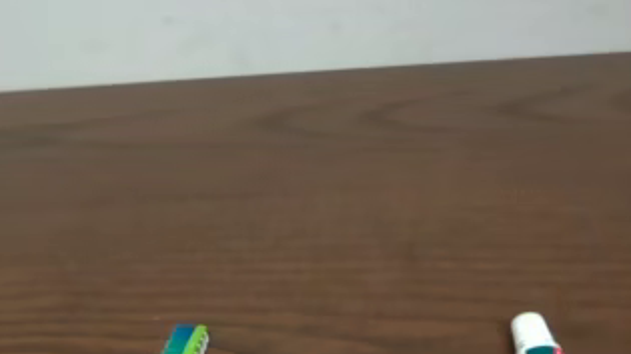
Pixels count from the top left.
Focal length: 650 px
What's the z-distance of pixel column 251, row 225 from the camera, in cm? 41.7 cm.
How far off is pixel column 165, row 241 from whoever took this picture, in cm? 40.8 cm.
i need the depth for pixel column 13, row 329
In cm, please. 34.9 cm.
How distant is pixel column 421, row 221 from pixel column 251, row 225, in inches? 4.2 in.
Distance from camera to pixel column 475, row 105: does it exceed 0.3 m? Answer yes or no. Yes.
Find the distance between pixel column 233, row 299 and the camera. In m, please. 0.359 m.
